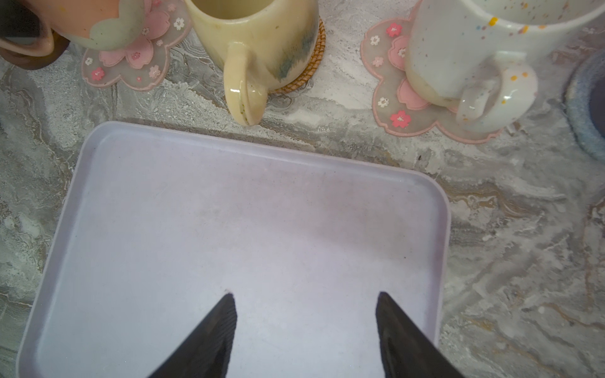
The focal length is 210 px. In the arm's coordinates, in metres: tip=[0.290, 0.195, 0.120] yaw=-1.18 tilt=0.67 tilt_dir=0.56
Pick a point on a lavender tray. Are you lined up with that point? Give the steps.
Lavender tray: at (229, 212)
Where the gripper would land if it went straight down: (318, 267)
Offset right in the picture ≈ -0.091 m
Offset up in the picture ≈ 0.048 m
Picture right, in the arm's axes = (cos(yaw), sin(yaw)) = (cos(-1.18), sin(-1.18)) = (0.381, -0.925)
Picture up, in the arm's axes = (-sin(yaw), cos(yaw)) = (0.925, 0.381)
Move = offset right * picture right + offset up * picture up = -0.091 * (0.381, -0.925) + 0.048 * (0.925, 0.381) = (0.010, 0.102) m
Target = tip + move = (0.290, 0.195) + (0.010, 0.102) = (0.300, 0.297) m
Distance to move = sqrt(0.010^2 + 0.102^2) = 0.102 m
Lined up (within 0.02 m)? 0.102 >= 0.02, so no
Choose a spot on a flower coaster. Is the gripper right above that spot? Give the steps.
Flower coaster: at (130, 62)
Where the gripper would land if it went straight down: (318, 267)
Offset right in the picture ≈ -0.227 m
Offset up in the picture ≈ 0.218 m
Picture right, in the arm's axes = (cos(yaw), sin(yaw)) = (cos(-1.18), sin(-1.18)) = (0.381, -0.925)
Picture up, in the arm's axes = (-sin(yaw), cos(yaw)) = (0.925, 0.381)
Move = offset right * picture right + offset up * picture up = -0.227 * (0.381, -0.925) + 0.218 * (0.925, 0.381) = (0.115, 0.293) m
Target = tip + move = (0.290, 0.195) + (0.115, 0.293) = (0.405, 0.488) m
Distance to move = sqrt(0.115^2 + 0.293^2) = 0.315 m
Lined up (within 0.02 m)? 0.315 >= 0.02, so no
